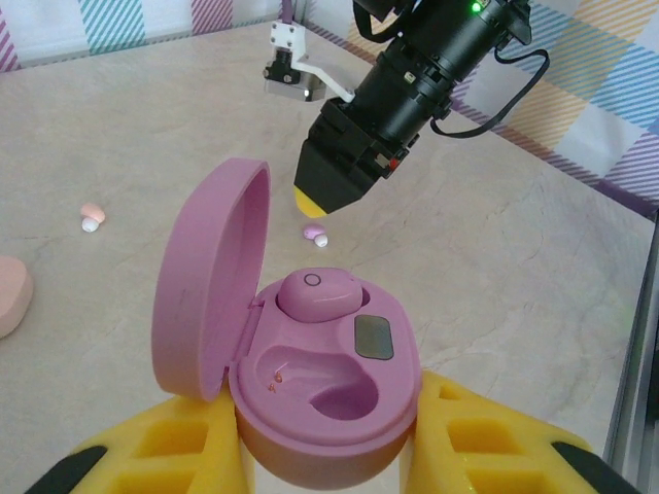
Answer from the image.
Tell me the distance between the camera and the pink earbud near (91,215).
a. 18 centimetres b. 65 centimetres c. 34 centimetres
c
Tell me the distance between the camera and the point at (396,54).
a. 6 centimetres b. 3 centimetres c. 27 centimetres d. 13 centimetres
c
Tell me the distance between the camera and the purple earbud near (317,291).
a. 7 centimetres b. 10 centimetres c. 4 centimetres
b
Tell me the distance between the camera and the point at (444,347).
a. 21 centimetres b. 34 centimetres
b
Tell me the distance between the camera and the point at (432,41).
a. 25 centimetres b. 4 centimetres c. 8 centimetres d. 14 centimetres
a
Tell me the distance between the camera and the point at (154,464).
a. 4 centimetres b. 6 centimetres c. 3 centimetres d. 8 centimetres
b
